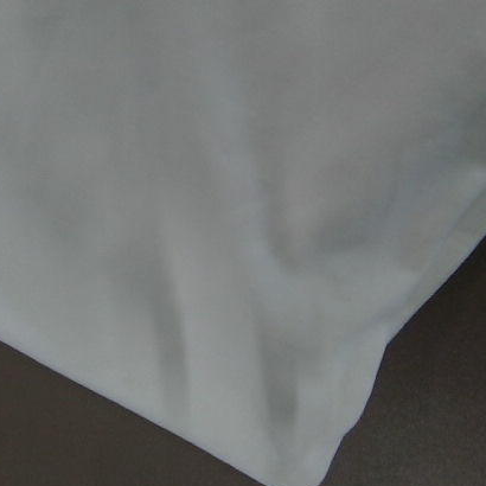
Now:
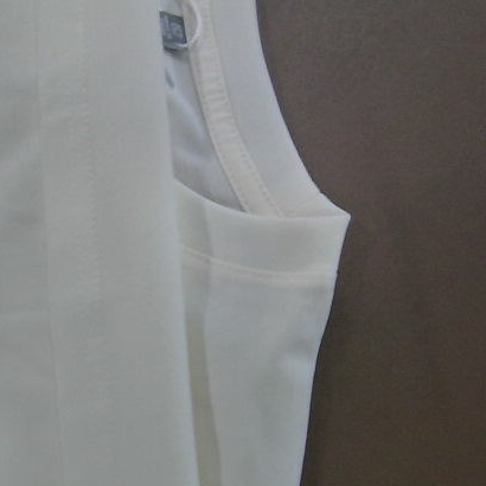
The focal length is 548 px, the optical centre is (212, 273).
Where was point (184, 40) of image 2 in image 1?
out of view
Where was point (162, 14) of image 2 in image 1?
out of view
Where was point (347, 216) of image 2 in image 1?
out of view
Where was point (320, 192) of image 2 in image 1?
out of view
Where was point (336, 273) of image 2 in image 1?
out of view
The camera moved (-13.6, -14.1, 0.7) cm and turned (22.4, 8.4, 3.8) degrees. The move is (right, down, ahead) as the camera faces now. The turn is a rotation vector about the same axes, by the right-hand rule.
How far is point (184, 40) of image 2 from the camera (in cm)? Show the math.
Match in image 1: out of view, so can't triangulate
Depth by eye ≈ 21.0 cm
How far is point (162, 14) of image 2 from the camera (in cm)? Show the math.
Match in image 1: out of view, so can't triangulate
Depth by eye ≈ 21.1 cm
